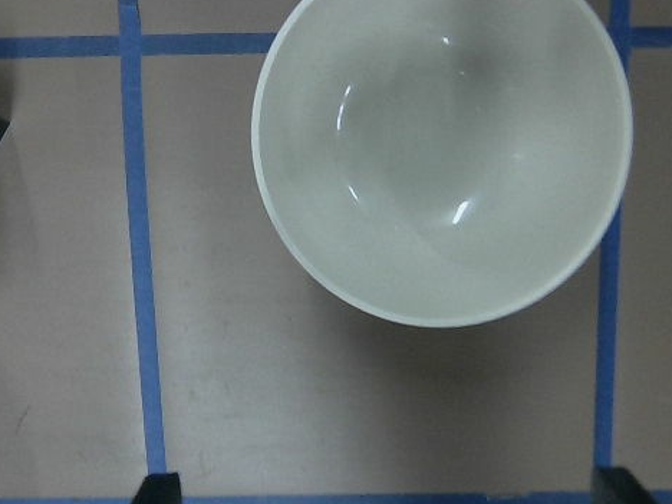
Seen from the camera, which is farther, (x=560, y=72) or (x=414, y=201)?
(x=414, y=201)

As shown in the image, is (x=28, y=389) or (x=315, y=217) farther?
(x=28, y=389)

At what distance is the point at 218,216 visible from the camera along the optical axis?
34.0 cm

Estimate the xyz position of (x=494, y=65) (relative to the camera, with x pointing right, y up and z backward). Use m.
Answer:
(0.077, 0.090, -0.322)

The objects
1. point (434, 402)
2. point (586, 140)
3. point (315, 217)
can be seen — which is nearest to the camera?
point (586, 140)

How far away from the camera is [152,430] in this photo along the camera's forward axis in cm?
35.7

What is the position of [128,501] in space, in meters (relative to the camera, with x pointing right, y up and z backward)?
(-0.113, -0.136, -0.364)

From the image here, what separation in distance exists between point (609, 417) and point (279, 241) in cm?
19.9

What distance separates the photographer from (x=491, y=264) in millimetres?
302

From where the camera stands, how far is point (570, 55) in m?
0.276

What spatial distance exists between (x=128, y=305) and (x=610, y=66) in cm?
25.3

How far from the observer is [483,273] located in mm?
301

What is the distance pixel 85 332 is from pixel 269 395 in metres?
0.102

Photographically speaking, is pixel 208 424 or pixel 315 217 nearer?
pixel 315 217

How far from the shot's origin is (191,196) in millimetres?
338

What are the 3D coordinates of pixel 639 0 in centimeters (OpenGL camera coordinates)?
(14.7, 12.2, -32.3)

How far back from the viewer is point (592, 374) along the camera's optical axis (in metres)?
0.354

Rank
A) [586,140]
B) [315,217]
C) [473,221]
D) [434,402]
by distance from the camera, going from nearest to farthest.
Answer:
[586,140] < [315,217] < [473,221] < [434,402]

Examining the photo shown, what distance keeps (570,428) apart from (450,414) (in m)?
0.065

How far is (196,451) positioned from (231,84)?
19.5 centimetres

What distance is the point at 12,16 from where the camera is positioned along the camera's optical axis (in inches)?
12.68

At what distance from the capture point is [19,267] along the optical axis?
0.343 meters

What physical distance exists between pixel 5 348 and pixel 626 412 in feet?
1.088
